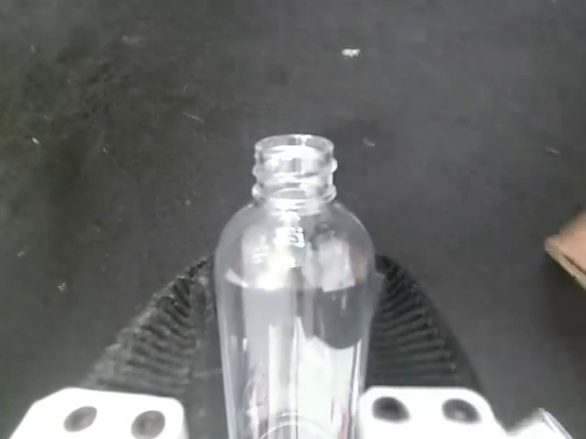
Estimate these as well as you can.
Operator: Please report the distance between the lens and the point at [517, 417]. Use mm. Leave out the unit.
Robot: 178
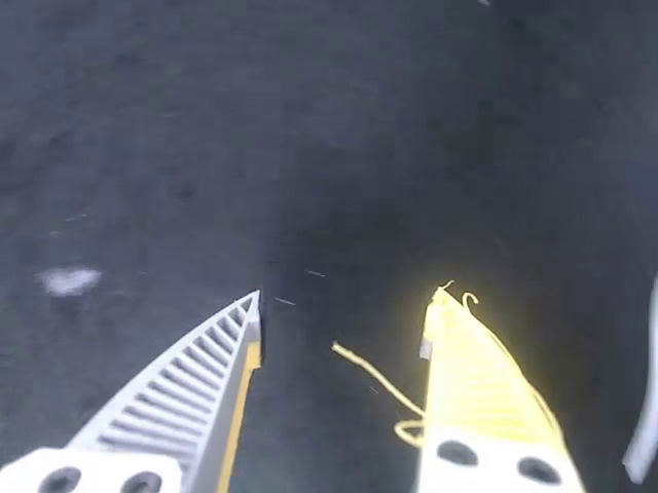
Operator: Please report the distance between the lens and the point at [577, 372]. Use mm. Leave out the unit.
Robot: 166
